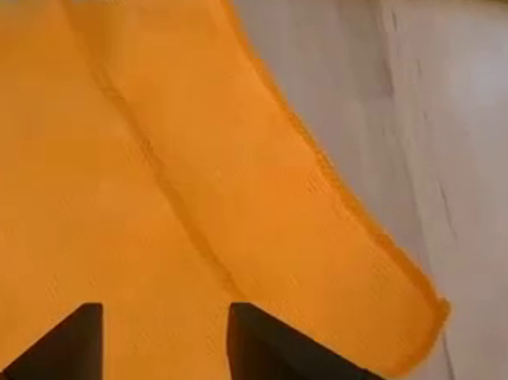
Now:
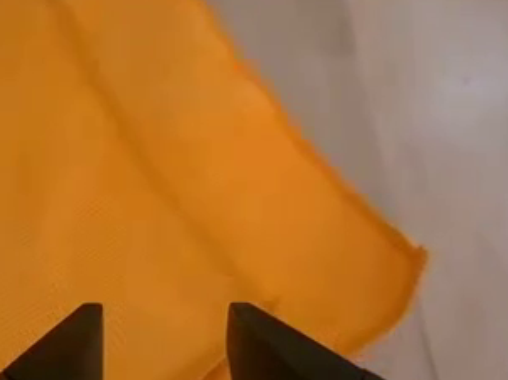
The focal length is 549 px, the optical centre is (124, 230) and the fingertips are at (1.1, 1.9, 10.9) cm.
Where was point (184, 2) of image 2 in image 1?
[238, 59]
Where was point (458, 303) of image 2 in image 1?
[480, 340]
